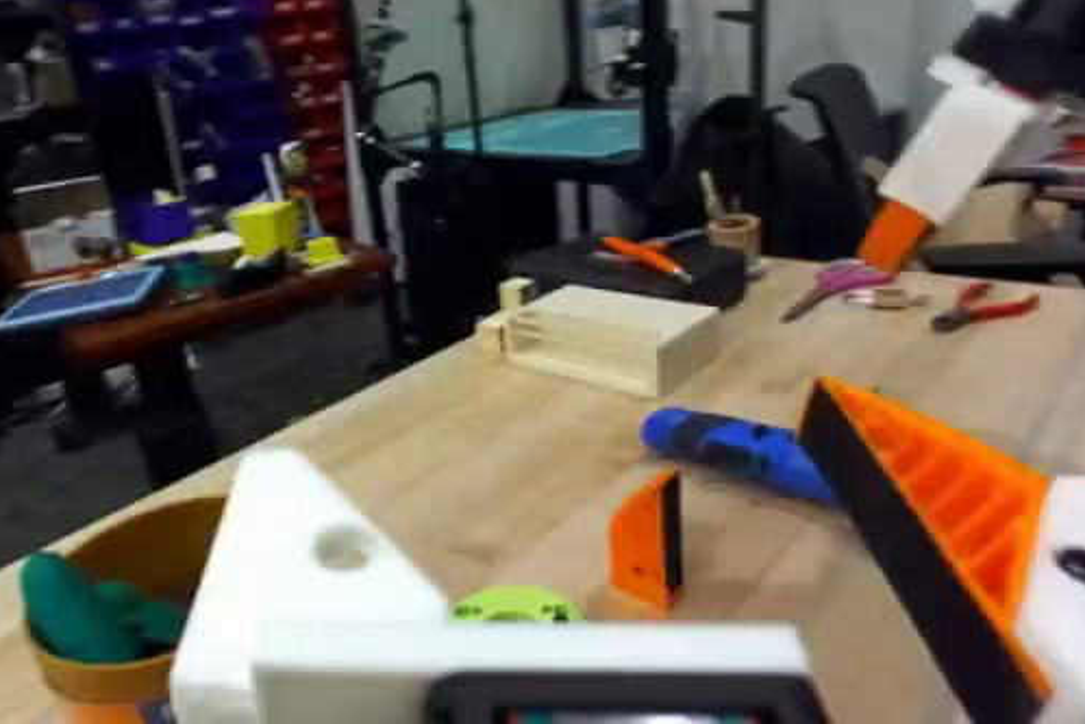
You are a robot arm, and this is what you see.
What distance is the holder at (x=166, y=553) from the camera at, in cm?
I'd say 46.6 cm.

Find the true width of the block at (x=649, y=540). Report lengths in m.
0.043 m or so.

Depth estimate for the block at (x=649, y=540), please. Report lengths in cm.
Somewhere near 45.8 cm.

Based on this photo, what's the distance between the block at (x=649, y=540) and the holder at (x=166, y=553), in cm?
Roughly 28.2 cm in a straight line.

